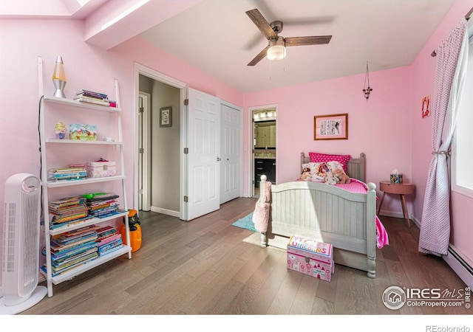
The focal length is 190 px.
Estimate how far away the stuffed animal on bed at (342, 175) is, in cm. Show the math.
Edges: (333, 171), (350, 182)
True size ≈ 31.8 cm
Size in the image = √((350 - 333)² + (182 - 171)²) = 20 px
Distance from the camera = focal length × true size / size in the image = 190 × 31.8 / 20 = 302.1 cm
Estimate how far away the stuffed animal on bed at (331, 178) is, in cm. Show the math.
Edges: (330, 171), (330, 185)
True size ≈ 22.0 cm
Size in the image = 185 - 171 = 14 px
Distance from the camera = focal length × true size / size in the image = 190 × 22.0 / 14 = 298.6 cm
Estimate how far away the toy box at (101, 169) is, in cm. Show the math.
Edges: (87, 169), (116, 169)
True size ≈ 27.9 cm
Size in the image = 116 - 87 = 29 px
Distance from the camera = focal length × true size / size in the image = 190 × 27.9 / 29 = 182.8 cm
